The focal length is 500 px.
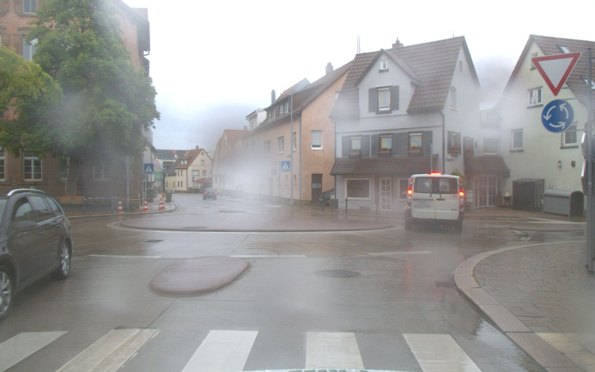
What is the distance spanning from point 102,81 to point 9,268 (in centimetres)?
2727

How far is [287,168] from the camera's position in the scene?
127 ft

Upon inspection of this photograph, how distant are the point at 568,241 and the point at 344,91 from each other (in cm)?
2118

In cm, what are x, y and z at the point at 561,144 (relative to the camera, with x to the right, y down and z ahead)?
(1528, -230, 2880)

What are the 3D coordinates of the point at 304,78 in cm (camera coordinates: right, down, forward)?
(83, -1107, 5418)

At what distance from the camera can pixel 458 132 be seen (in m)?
29.5

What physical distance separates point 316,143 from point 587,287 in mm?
31862

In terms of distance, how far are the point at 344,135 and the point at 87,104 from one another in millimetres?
15270

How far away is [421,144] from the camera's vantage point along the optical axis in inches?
1120

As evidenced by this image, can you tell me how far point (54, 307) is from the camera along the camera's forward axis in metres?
6.37

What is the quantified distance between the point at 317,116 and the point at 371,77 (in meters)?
9.04

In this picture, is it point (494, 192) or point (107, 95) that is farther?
point (494, 192)

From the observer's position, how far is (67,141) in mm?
26334

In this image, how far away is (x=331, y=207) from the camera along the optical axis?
105ft

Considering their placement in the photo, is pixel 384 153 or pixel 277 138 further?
pixel 277 138

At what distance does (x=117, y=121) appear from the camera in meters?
27.3

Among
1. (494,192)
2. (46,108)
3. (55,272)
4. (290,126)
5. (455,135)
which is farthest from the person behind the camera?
(290,126)

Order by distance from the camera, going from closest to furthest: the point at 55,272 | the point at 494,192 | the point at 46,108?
the point at 55,272
the point at 46,108
the point at 494,192

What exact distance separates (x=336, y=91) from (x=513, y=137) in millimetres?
30217

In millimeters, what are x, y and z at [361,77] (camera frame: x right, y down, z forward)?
(3880, -6254, 30317)

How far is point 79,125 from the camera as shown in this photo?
2641 cm

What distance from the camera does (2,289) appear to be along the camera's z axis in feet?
18.8

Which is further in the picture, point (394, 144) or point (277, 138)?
point (277, 138)
